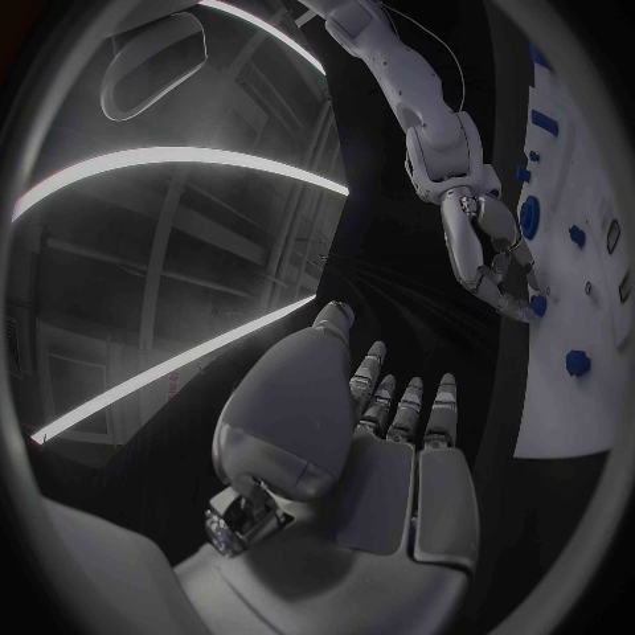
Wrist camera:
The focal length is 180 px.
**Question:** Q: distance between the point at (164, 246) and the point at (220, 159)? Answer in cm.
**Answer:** 91.3

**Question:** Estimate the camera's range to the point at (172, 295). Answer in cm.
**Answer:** 181.2

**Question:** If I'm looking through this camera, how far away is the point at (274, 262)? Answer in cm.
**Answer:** 275.3

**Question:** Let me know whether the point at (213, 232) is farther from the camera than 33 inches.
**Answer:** Yes.

